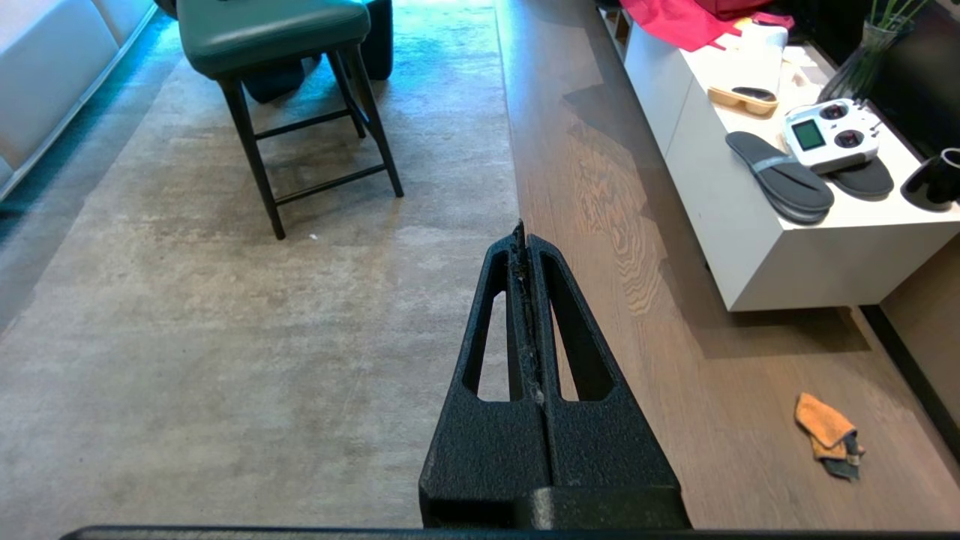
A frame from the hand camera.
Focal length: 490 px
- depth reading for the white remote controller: 40.1 inches
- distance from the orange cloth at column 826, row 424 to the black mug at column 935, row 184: 21.6 inches
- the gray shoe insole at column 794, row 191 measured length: 9.7 inches
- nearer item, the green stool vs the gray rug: the green stool
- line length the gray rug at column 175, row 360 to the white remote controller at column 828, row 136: 64.4 inches
